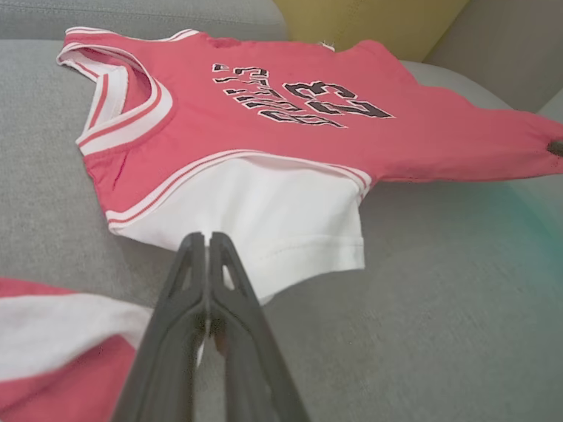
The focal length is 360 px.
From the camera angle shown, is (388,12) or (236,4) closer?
(236,4)

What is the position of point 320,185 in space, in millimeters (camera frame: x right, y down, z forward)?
(19, -12, 185)

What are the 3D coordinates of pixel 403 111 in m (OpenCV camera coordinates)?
(0.120, -0.101, 0.394)

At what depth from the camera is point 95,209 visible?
7.77 inches

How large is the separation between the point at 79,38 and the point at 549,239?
1.602 feet

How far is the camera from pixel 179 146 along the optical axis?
229mm

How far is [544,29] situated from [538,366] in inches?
26.40

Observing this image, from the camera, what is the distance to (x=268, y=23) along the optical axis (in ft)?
2.08

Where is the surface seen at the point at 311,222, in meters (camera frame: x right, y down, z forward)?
(0.012, 0.005, 0.166)

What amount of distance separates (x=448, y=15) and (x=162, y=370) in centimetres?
88.1

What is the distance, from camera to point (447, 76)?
687 millimetres

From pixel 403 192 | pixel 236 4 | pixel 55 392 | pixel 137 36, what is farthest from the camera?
pixel 236 4

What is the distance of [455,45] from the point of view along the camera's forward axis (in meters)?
0.83

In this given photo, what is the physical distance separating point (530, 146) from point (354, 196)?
0.26 metres

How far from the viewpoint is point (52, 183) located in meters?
0.20

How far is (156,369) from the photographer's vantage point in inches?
2.41

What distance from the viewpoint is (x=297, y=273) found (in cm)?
14.9

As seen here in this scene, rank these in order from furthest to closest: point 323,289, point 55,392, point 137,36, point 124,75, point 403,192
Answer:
point 137,36
point 403,192
point 124,75
point 323,289
point 55,392

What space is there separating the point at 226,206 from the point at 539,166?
31.3 centimetres

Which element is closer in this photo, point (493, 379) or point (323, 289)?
point (323, 289)

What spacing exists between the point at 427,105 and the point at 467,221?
138 millimetres

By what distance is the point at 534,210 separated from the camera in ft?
1.40

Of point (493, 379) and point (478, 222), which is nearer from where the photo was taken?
point (493, 379)
